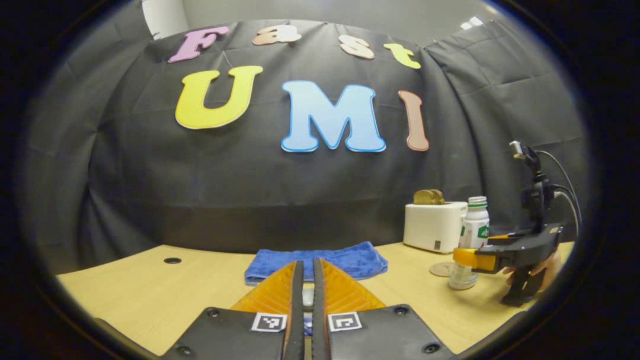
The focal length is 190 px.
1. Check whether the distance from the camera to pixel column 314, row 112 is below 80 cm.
Yes.
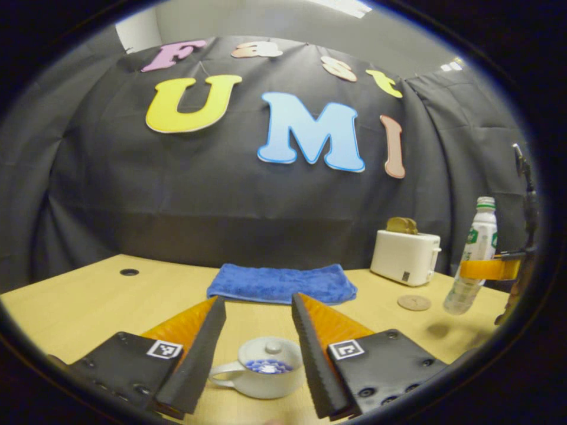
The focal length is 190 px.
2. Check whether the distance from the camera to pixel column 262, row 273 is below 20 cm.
No.
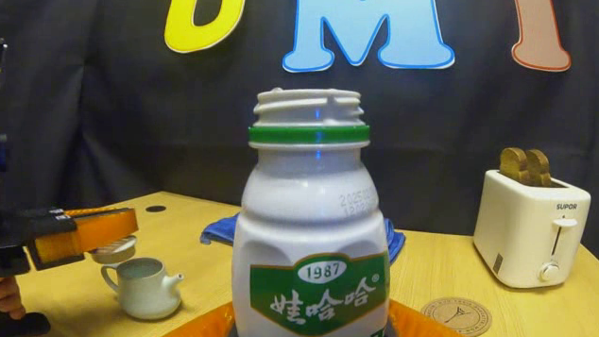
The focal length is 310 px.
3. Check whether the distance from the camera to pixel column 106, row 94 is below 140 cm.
Yes.
